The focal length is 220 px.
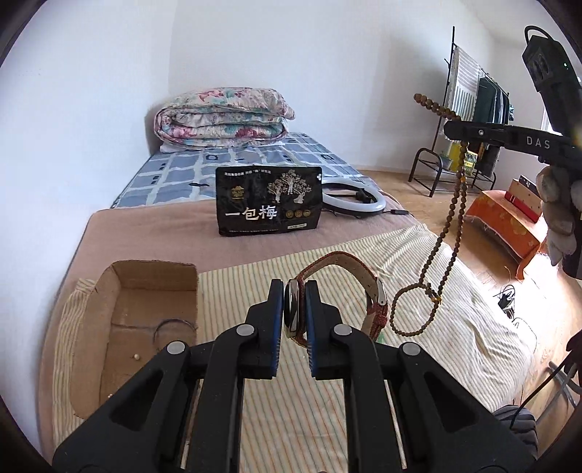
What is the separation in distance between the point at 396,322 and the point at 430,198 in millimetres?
1758

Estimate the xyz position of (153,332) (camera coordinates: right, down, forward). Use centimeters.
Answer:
(-20.5, 15.1, 25.9)

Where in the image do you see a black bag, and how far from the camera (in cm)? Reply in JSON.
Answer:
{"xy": [269, 202], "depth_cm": 47.9}

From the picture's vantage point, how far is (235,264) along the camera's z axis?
415mm

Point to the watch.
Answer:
(367, 287)

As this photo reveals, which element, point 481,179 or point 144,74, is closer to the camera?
point 144,74

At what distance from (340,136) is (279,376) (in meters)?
1.843

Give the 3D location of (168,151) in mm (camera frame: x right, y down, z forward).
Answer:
(-642, -405, 984)

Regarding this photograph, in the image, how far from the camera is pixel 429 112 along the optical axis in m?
1.783

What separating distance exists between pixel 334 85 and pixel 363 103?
12.16 inches

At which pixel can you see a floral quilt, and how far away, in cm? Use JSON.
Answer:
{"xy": [222, 118], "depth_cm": 100.8}

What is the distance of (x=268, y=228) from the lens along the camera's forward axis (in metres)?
0.497

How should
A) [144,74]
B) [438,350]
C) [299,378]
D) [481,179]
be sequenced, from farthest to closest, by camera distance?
[481,179] > [144,74] > [438,350] > [299,378]

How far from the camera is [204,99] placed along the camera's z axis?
2.955 ft

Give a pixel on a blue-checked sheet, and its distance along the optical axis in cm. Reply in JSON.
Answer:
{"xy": [189, 175], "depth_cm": 76.4}

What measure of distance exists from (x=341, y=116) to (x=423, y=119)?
38.63 inches

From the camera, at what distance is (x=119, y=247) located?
1.288 ft

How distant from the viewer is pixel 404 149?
1988 mm

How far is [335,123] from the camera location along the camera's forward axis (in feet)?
5.473

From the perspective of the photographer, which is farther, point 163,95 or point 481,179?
point 481,179

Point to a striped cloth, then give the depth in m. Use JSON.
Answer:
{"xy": [284, 418], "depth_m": 0.201}

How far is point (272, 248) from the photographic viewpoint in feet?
1.534
